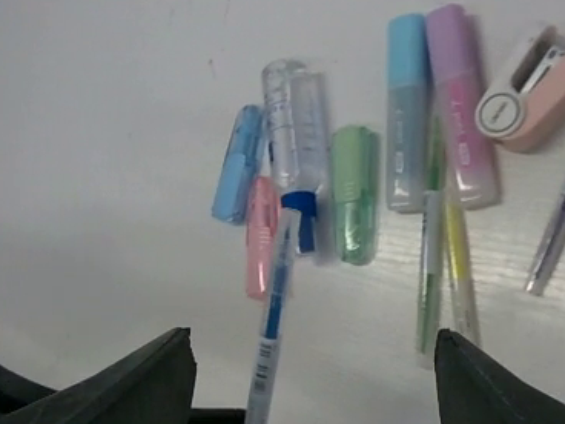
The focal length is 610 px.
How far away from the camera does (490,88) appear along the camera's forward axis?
313mm

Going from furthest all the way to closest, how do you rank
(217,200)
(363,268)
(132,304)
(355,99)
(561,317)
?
(132,304) > (217,200) > (355,99) > (363,268) > (561,317)

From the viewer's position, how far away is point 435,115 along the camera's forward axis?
1.169ft

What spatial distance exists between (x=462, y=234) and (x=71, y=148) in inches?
15.45

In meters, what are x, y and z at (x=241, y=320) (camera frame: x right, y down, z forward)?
(-0.028, 0.076, 0.419)

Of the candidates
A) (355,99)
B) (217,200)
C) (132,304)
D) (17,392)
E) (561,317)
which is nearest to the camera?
(17,392)

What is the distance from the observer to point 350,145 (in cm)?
37.9

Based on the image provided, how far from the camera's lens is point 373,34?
0.399m

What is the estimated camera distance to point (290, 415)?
0.379m

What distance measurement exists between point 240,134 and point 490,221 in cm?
19.3

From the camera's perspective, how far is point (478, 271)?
324 millimetres

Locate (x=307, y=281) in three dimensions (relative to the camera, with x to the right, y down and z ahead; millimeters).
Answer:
(17, 46, 392)

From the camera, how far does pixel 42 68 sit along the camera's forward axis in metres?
0.639

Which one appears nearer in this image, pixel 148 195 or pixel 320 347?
pixel 320 347

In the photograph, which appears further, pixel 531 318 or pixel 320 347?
pixel 320 347

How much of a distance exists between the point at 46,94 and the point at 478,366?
1.958ft

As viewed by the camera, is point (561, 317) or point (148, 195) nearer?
point (561, 317)

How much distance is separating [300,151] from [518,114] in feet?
0.456

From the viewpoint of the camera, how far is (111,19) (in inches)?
22.92

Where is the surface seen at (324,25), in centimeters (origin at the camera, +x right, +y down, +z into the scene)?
(3.0, -12.7, 42.6)

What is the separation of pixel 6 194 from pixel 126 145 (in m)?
0.182

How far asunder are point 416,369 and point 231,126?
22.9 centimetres

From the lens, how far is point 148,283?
484 millimetres
